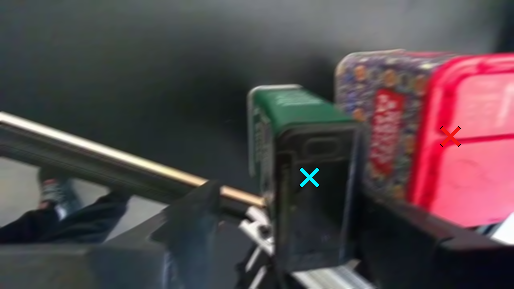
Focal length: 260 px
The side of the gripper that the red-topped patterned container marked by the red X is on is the right.
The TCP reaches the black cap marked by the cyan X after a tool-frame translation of 0.6 centimetres to the right, 1.5 centimetres up and 1.7 centimetres back.
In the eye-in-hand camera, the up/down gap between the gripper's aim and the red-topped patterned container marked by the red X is 2.6 centimetres up.
